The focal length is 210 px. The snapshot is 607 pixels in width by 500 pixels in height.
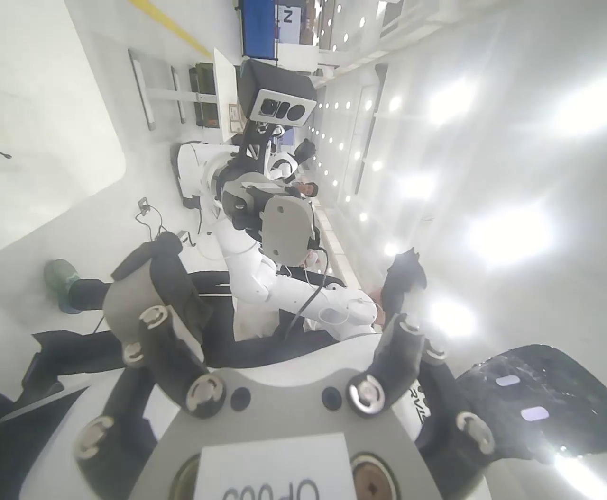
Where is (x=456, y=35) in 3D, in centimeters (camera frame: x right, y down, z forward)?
(296.6, -384.8, 380.3)

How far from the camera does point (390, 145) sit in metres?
5.035

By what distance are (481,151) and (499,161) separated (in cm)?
34.1

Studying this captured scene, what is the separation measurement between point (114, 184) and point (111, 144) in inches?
47.50

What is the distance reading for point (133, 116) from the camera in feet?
5.127

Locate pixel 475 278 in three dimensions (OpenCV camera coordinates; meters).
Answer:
(3.186, 0.523, 3.657)

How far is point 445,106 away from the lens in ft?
13.109

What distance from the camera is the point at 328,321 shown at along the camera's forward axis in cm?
54.6

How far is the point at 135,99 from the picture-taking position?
157.9 centimetres

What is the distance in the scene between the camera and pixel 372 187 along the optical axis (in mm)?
5553

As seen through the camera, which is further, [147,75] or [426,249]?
[426,249]

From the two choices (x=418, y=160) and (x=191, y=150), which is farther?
(x=418, y=160)

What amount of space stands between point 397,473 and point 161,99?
261.9 centimetres

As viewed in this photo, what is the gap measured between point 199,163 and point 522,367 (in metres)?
0.656

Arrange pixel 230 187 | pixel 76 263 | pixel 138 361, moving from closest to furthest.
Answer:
pixel 138 361, pixel 230 187, pixel 76 263

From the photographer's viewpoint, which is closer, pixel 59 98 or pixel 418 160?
pixel 59 98

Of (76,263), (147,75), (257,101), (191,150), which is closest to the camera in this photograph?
(257,101)

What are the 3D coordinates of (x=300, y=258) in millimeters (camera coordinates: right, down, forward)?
(7, 8, 170)

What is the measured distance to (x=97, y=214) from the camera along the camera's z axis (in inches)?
49.31

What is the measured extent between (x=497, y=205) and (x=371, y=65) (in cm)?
467.9

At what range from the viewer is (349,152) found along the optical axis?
245.39 inches

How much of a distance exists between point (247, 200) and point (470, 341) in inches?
198.31

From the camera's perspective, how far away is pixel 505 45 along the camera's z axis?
3.245 metres
